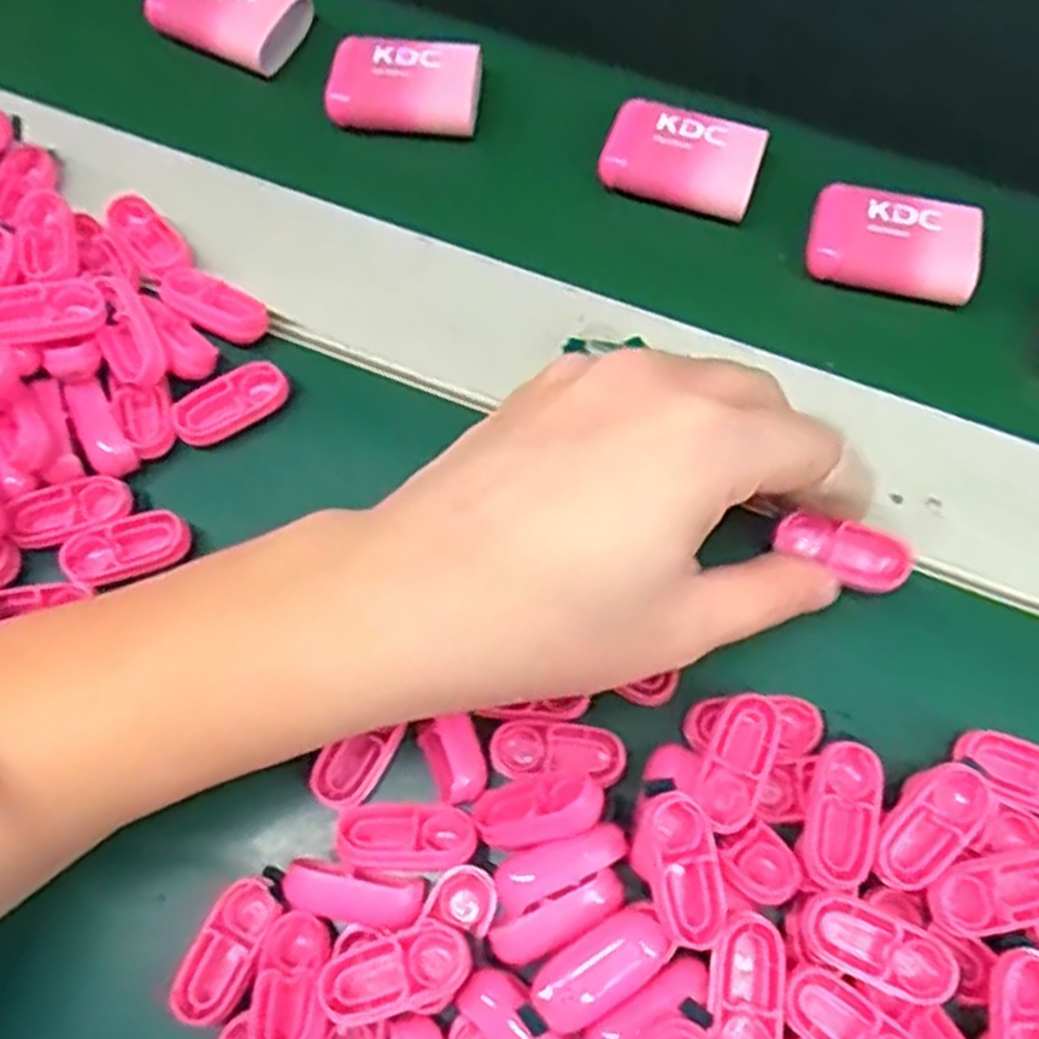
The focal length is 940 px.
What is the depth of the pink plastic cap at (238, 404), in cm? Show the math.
Endpoints: (176, 434), (286, 375)
True size ≈ 3.7 cm
Size in the image = √((286 - 176)² + (434 - 375)²) = 125 px
Depth = focal length · true size / size in the image = 940 · 3.7 / 125 = 27.8 cm
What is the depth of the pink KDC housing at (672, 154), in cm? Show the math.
Endpoints: (605, 138), (756, 180)
True size ≈ 5.2 cm
Size in the image = √((756 - 605)² + (180 - 138)²) = 157 px
Depth = focal length · true size / size in the image = 940 · 5.2 / 157 = 31.1 cm
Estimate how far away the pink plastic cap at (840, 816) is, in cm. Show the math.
Endpoints: (857, 742), (828, 890)
True size ≈ 3.7 cm
Size in the image = √((857 - 828)² + (890 - 742)²) = 151 px
Depth = focal length · true size / size in the image = 940 · 3.7 / 151 = 23.0 cm
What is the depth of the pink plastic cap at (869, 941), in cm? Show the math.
Endpoints: (801, 913), (958, 986)
True size ≈ 4.0 cm
Size in the image = √((958 - 801)² + (986 - 913)²) = 173 px
Depth = focal length · true size / size in the image = 940 · 4.0 / 173 = 21.7 cm
